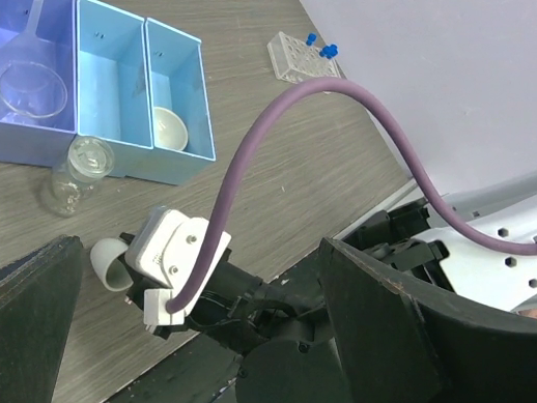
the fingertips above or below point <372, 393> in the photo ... above
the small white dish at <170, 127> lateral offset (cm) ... 4 to the left
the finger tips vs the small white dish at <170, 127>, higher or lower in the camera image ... lower
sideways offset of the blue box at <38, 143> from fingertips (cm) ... 14 to the left
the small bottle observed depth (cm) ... 34
